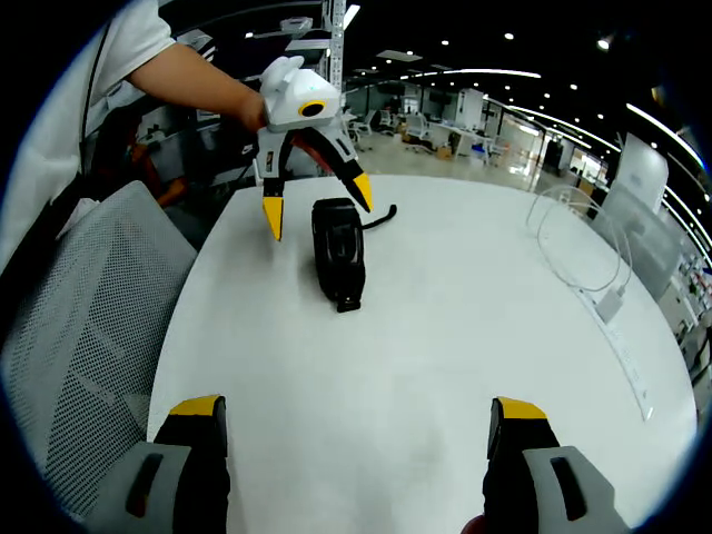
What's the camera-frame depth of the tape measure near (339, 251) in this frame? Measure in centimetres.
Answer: 21.4 centimetres
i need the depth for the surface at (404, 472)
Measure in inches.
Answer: 4.8 inches
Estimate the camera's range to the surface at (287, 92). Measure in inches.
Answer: 6.3 inches
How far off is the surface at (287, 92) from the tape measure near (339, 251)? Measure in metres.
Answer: 0.167 metres
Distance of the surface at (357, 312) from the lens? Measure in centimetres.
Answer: 23.3 centimetres
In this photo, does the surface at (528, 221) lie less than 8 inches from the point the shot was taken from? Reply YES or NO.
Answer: NO
